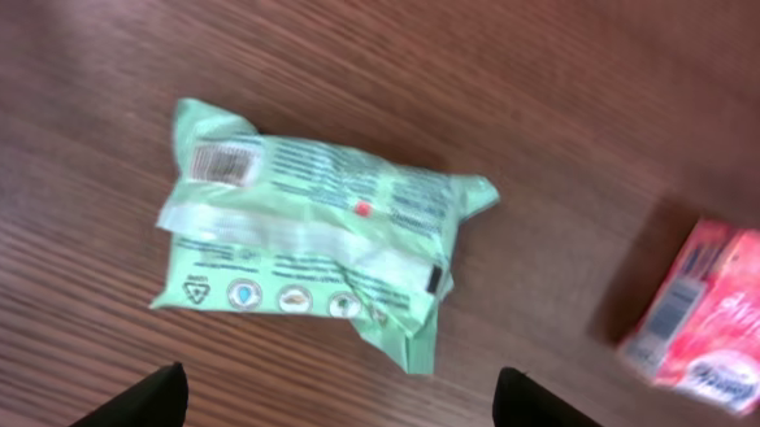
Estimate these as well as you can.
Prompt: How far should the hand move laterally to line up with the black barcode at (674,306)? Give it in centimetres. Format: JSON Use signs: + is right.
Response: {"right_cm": 14.4}

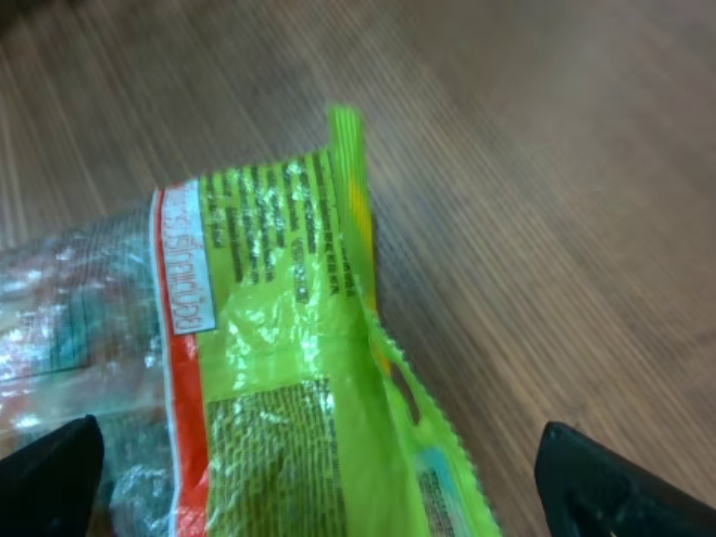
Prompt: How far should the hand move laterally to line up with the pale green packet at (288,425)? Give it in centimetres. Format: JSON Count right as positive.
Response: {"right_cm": -0.8}

